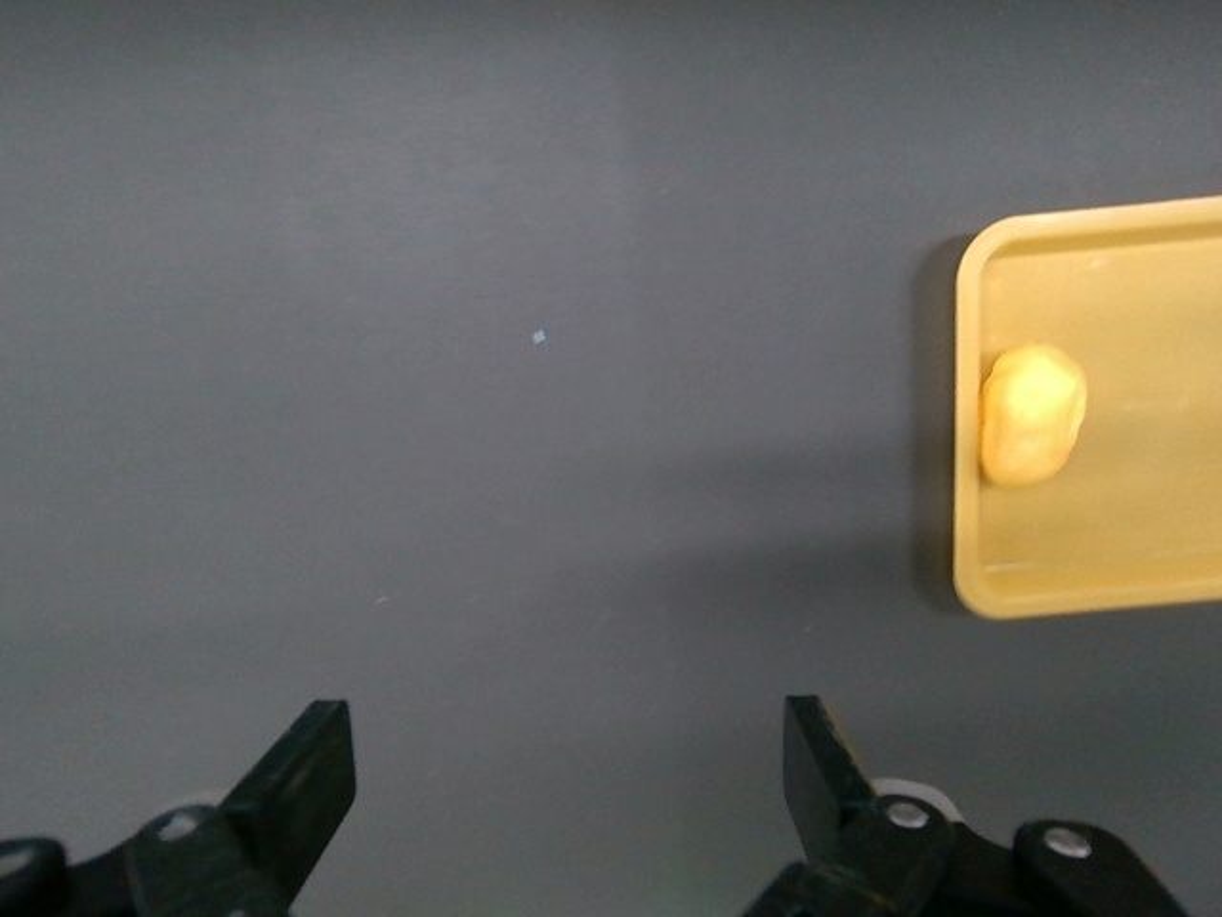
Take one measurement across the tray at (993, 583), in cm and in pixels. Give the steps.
True span: about 26.8 cm
Edges: (1087, 211), (1087, 610)
Apparent span = 610 - 211 = 399 px
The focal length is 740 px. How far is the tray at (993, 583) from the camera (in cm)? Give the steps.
Depth = focal length * true span / apparent span = 740 * 26.8 / 399 = 49.7 cm
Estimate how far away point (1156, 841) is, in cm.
57.6
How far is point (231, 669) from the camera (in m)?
0.543
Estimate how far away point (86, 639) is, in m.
0.537
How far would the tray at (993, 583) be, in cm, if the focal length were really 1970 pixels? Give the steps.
Depth = focal length * true span / apparent span = 1970 * 26.8 / 399 = 132.3 cm
